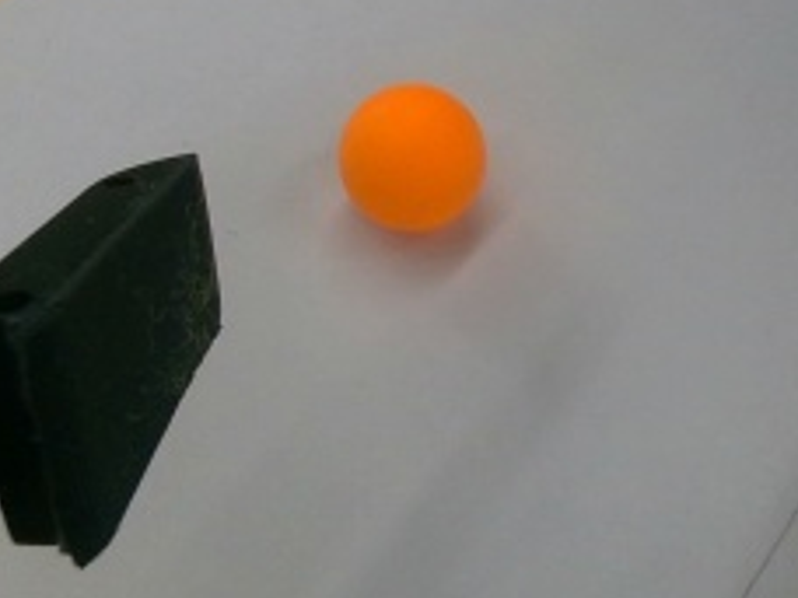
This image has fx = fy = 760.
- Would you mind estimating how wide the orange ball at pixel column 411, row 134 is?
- 3.7 cm.
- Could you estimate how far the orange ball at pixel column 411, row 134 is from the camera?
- 19.0 cm.
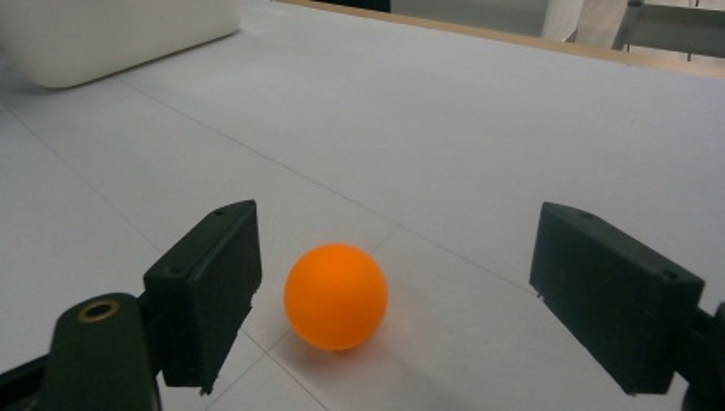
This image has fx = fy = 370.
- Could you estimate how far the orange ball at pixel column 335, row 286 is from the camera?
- 13.1 cm.
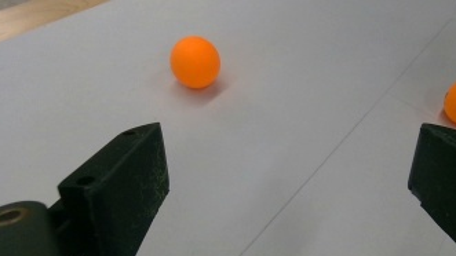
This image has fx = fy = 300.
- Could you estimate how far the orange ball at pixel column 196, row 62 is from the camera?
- 22.7 cm.
